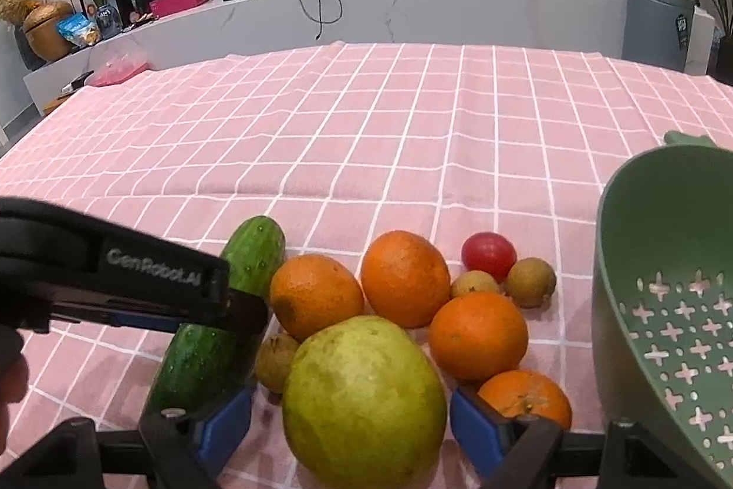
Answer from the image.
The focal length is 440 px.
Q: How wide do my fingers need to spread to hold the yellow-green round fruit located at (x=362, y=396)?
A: 6.1 cm
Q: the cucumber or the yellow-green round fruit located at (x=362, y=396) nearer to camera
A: the yellow-green round fruit
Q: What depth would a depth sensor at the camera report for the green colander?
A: 20.0 cm
